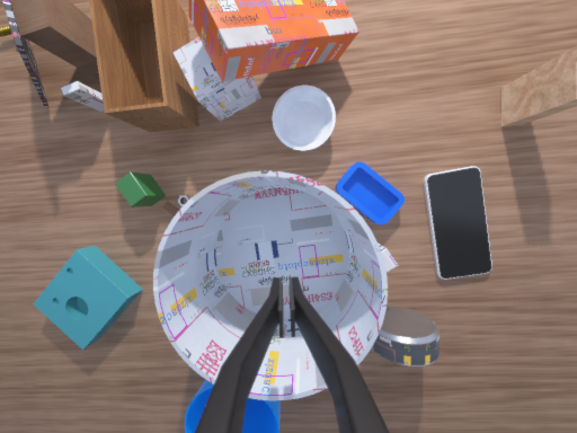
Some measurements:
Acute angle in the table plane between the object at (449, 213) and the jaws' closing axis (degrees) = 81
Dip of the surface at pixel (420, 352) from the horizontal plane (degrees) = 7
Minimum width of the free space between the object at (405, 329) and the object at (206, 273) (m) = 0.037
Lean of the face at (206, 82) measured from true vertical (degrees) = 90
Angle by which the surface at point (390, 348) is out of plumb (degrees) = 53
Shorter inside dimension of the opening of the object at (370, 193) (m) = 0.037
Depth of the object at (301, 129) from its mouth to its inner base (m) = 0.019
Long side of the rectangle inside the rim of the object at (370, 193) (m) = 0.072
